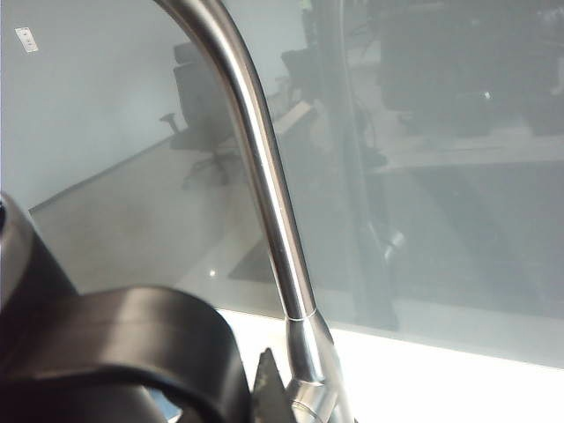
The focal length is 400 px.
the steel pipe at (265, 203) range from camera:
0.257 m
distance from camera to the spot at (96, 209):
0.474 m
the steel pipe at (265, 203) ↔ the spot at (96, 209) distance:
0.302 m
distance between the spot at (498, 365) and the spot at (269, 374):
0.309 m
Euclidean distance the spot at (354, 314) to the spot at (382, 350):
0.041 m
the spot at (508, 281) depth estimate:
0.291 m
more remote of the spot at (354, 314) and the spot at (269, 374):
the spot at (354, 314)
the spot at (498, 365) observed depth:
0.325 m
